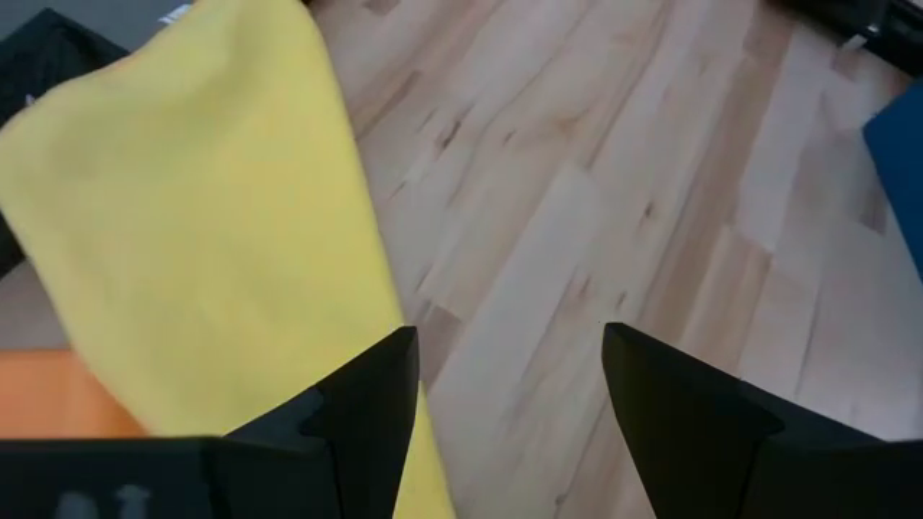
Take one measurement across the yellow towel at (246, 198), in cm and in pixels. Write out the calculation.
Physical size ≈ 18.2 cm
Opposite edges: (54, 300), (353, 142)
Size in the image = √((353 − 54)² + (300 − 142)²) = 338 px
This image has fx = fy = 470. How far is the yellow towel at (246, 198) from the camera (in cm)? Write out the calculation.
Distance from the camera = focal length × physical size ÷ size in the image = 470 × 18.2 ÷ 338 = 25.3 cm
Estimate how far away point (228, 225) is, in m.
0.274
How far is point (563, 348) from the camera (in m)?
0.301
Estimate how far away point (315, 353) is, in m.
0.261
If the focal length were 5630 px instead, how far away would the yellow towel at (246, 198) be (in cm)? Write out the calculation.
Distance from the camera = focal length × physical size ÷ size in the image = 5630 × 18.2 ÷ 338 = 303.2 cm
